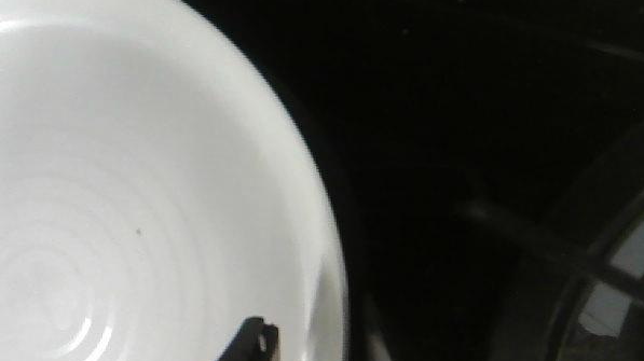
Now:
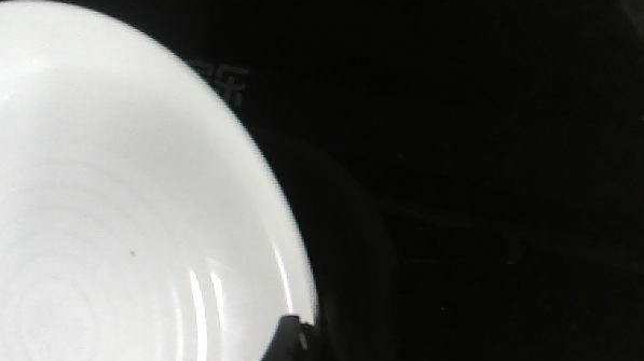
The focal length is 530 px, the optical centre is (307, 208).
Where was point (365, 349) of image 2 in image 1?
on the gripper
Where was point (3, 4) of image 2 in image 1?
out of view
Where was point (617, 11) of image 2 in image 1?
out of view
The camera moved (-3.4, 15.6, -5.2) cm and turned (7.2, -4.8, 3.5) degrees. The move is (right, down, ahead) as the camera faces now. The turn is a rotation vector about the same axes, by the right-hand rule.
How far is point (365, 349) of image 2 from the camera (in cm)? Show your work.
Same point in image 1: it moves with the camera, so can't triangulate
Depth by eye ≈ 9.7 cm
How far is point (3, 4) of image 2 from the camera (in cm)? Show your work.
Same point in image 1: out of view, so can't triangulate
Depth by eye ≈ 14.1 cm
